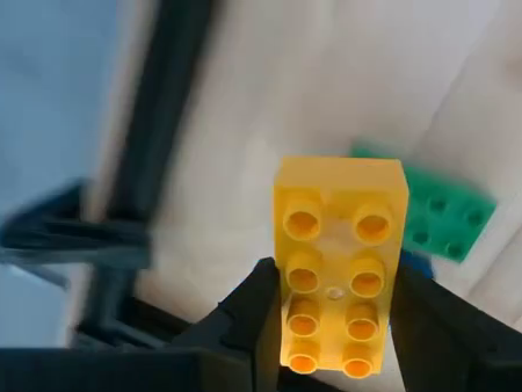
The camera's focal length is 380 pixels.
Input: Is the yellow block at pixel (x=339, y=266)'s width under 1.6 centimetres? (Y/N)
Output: N
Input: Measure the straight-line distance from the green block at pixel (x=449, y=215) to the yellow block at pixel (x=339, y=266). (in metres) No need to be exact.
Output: Estimated: 0.08 metres.
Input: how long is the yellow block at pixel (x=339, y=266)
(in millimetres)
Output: It comes to about 62 millimetres.
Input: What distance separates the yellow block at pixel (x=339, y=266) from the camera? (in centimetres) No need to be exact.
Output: Depth: 9 centimetres.
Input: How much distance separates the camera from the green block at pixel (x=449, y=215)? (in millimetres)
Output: 155 millimetres from the camera.
